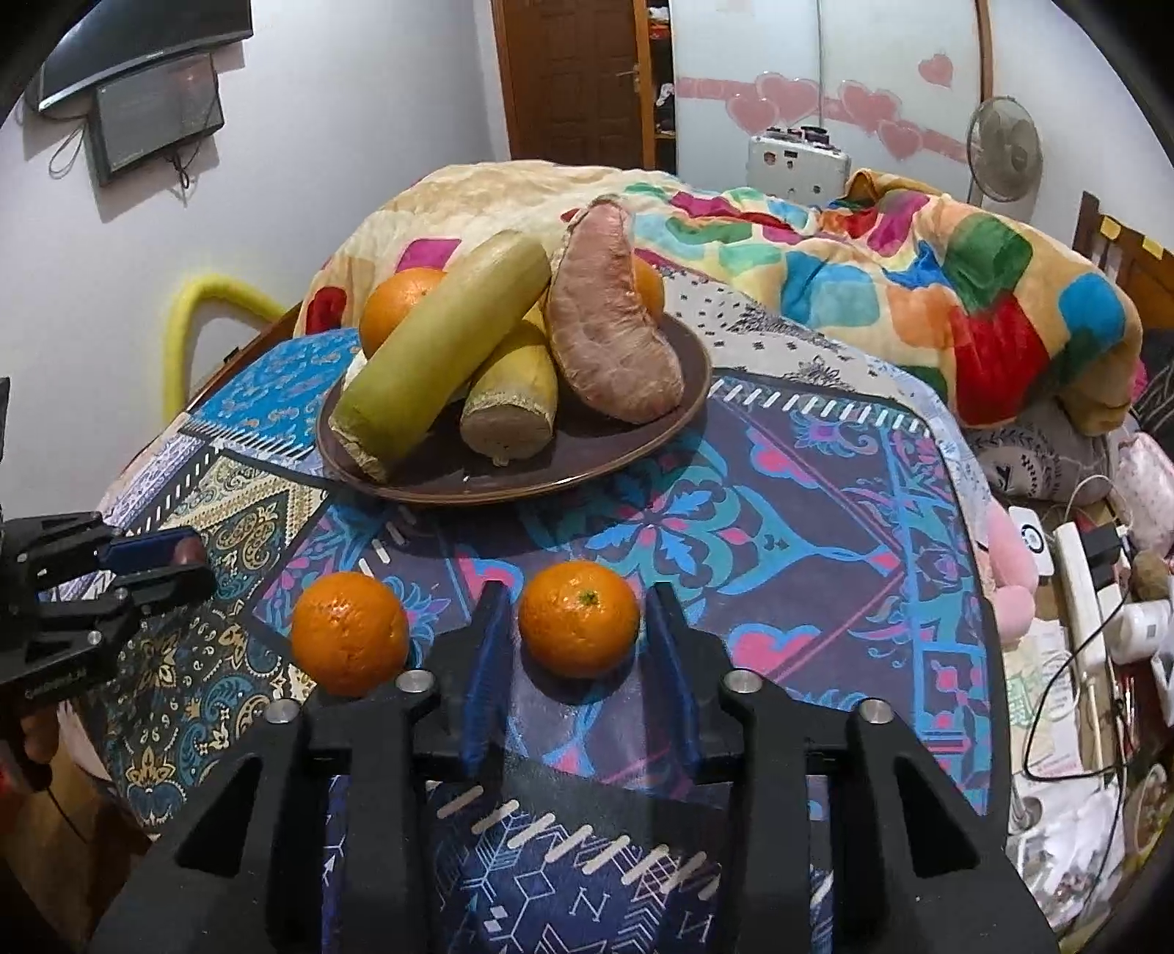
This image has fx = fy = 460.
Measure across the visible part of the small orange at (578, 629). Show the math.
Real size ≈ 3.1 cm
Edges: (578, 561), (578, 678)
Size in the image = 678 - 561 = 117 px
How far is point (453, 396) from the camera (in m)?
0.169
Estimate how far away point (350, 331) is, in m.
0.313
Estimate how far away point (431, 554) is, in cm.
15.7
